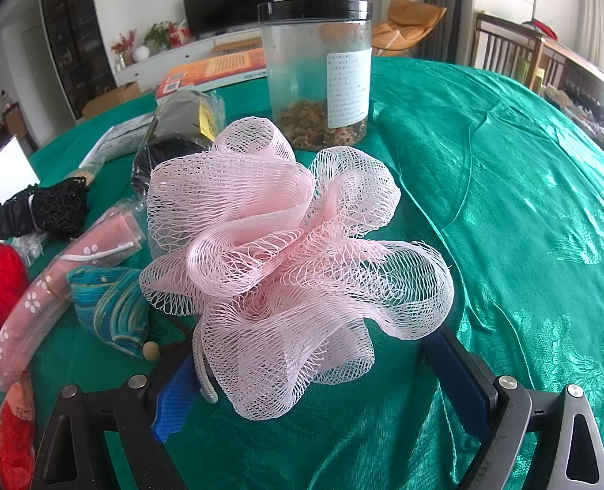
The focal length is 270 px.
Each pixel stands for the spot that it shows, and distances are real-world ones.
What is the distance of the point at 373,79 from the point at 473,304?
12.98 inches

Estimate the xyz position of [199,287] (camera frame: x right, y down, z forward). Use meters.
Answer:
(-0.029, 0.012, 0.073)

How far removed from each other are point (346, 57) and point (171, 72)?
40.8 cm

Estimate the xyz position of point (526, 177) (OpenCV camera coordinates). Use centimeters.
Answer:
(19.4, -6.0, 17.2)

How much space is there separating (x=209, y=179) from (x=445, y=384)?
108 millimetres

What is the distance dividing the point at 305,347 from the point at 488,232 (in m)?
0.14

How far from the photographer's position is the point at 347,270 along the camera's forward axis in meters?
0.08

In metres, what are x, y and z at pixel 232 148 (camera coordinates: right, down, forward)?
(-0.025, -0.034, 0.091)

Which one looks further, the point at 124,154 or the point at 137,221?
the point at 124,154

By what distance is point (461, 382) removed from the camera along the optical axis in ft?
0.23

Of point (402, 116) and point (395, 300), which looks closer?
point (395, 300)

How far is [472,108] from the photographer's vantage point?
10.09 inches

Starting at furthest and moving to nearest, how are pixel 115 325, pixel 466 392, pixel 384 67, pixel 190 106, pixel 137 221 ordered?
pixel 384 67 > pixel 190 106 > pixel 137 221 > pixel 115 325 > pixel 466 392

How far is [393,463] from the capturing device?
76 mm

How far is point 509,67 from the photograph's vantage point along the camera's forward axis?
48.52 inches

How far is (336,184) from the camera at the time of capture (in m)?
0.09

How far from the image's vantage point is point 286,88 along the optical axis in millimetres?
175

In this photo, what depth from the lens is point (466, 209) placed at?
0.15 meters

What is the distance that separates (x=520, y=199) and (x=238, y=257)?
0.669 feet

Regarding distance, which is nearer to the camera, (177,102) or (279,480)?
(279,480)

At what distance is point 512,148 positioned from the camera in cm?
20.0

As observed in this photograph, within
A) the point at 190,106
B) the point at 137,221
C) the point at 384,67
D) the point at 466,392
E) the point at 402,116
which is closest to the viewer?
the point at 466,392

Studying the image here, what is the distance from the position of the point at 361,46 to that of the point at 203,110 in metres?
0.12
